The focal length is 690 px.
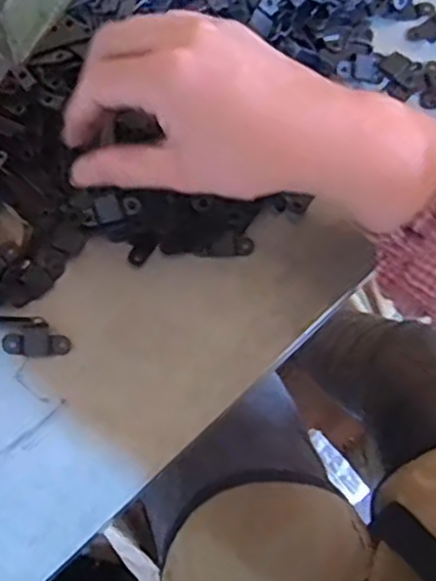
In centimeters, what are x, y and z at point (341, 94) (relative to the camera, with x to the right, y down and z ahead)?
(5.6, -8.9, 32.1)

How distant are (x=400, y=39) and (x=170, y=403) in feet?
0.899

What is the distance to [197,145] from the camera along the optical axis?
12.44 inches

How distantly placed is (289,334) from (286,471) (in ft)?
0.662

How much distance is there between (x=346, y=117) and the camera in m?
0.312

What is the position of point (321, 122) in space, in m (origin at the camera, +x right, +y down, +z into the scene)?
(0.045, -0.074, 0.311)

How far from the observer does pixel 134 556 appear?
1.827ft

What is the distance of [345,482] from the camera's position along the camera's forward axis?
1.034 m

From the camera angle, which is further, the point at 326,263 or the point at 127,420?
the point at 326,263

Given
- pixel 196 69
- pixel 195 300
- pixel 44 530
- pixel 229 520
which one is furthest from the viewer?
pixel 229 520

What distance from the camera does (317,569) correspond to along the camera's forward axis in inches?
19.68

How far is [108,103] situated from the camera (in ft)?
1.045

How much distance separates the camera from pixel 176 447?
0.346 m

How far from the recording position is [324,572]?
1.639 feet

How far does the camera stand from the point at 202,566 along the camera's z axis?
50.6cm

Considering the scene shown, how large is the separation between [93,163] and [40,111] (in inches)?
2.81

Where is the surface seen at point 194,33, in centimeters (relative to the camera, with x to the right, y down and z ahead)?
(-1.1, -11.2, 30.6)

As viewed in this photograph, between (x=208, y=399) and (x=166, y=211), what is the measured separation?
10.6 cm

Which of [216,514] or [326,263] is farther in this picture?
[216,514]

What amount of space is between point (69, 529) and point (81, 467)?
0.030 metres

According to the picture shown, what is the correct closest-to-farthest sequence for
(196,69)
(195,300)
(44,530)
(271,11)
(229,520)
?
(196,69), (44,530), (195,300), (271,11), (229,520)

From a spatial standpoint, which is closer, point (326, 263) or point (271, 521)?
point (326, 263)

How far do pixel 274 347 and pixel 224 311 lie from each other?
0.033 metres
